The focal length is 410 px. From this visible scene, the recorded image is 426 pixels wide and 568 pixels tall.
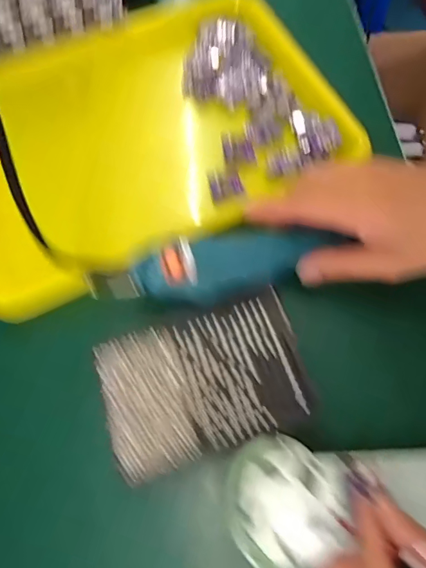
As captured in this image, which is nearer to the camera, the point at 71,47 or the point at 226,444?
the point at 226,444

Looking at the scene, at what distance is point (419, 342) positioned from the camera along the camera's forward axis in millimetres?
340

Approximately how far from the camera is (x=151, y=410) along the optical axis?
28.5 cm

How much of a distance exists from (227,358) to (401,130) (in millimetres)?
934

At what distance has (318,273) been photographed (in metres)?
0.303

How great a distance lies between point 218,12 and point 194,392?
36.6 cm

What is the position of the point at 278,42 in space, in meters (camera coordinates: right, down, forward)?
(0.066, -0.241, 0.389)

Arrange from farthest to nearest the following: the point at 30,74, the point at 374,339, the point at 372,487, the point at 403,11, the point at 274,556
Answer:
the point at 403,11 > the point at 30,74 > the point at 374,339 > the point at 372,487 > the point at 274,556

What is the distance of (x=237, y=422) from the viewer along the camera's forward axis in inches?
11.31

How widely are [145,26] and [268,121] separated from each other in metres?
0.162

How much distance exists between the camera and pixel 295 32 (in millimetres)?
728

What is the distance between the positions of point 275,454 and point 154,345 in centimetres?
10.5

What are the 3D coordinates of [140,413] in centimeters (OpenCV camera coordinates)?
(-4.8, 8.3, 28.3)

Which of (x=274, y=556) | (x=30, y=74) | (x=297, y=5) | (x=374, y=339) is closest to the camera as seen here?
(x=274, y=556)

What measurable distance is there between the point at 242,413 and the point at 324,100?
27.7cm

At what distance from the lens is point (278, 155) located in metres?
0.359

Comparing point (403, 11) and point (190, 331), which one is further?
point (403, 11)

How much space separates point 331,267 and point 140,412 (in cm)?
16.4

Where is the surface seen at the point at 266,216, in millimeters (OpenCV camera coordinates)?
(39, -51, 302)

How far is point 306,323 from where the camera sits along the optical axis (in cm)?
35.8

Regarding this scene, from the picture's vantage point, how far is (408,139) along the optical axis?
993 mm

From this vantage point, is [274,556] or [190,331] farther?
[190,331]

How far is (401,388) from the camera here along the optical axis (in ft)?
1.089
